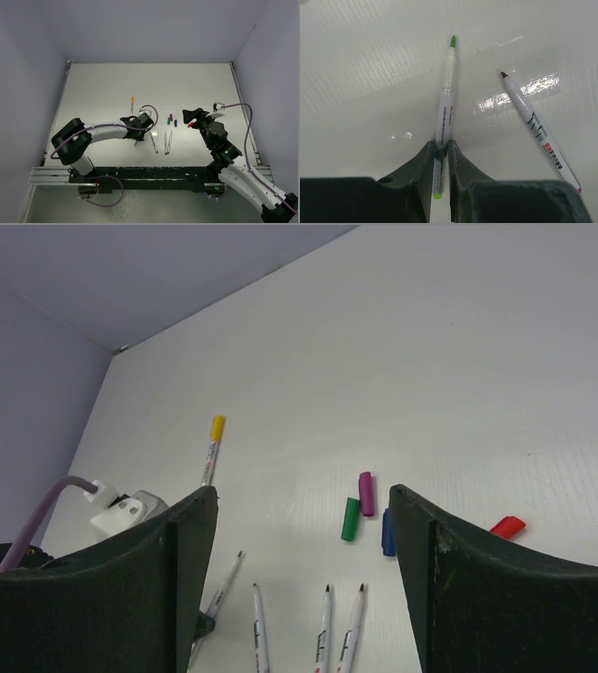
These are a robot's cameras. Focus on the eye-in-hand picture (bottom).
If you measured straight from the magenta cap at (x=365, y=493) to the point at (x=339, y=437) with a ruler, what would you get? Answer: 8.1 centimeters
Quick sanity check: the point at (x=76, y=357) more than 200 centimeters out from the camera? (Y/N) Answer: N
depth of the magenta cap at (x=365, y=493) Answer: 34.4 centimeters
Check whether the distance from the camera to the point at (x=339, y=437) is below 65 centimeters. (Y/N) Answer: Y
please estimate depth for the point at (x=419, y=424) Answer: 35.3 centimeters
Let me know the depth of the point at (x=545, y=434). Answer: 28.8 centimeters
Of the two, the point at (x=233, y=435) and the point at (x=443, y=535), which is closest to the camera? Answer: the point at (x=443, y=535)
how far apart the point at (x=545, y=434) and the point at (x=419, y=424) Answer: 10.5 centimeters
